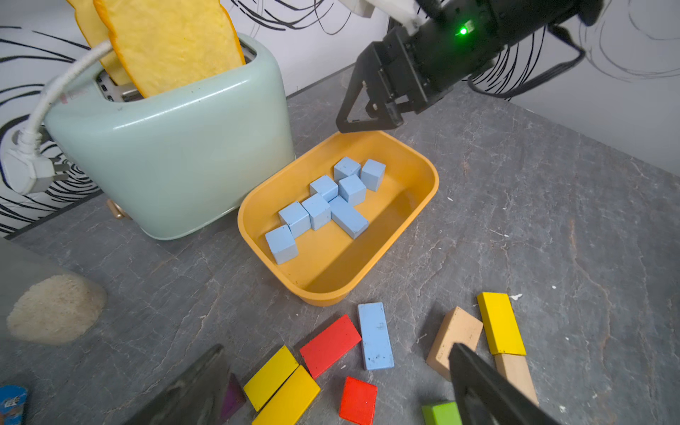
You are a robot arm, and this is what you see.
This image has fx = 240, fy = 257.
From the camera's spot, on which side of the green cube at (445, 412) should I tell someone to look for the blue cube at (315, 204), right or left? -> left
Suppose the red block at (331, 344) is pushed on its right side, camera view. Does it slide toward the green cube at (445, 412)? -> no
